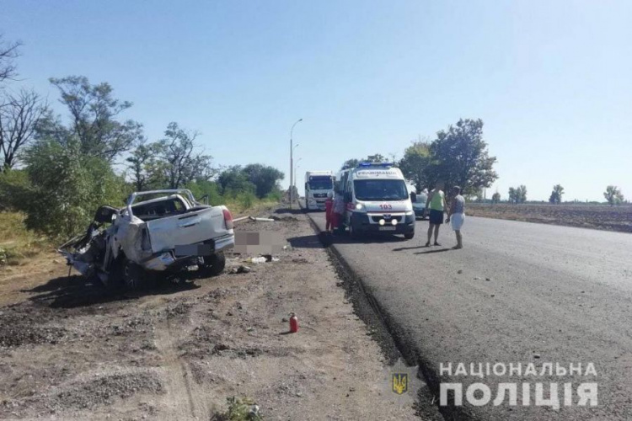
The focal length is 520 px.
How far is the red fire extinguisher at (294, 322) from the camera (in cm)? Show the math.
Edge pixels: (293, 312), (294, 333)
Real span ≈ 24.2 cm
Span in the image = sqrt((294 - 293)^2 + (333 - 312)^2) = 21 px
Depth = focal length * real span / span in the image = 520 * 24.2 / 21 = 599.2 cm
